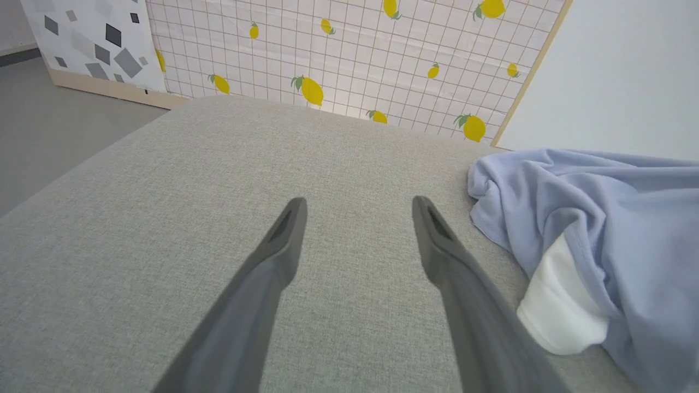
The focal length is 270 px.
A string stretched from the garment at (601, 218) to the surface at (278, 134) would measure 34.9 cm.
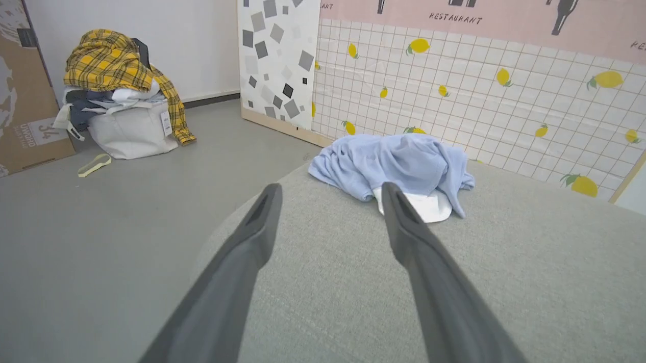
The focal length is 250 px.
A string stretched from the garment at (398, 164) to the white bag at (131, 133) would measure 124.4 cm.
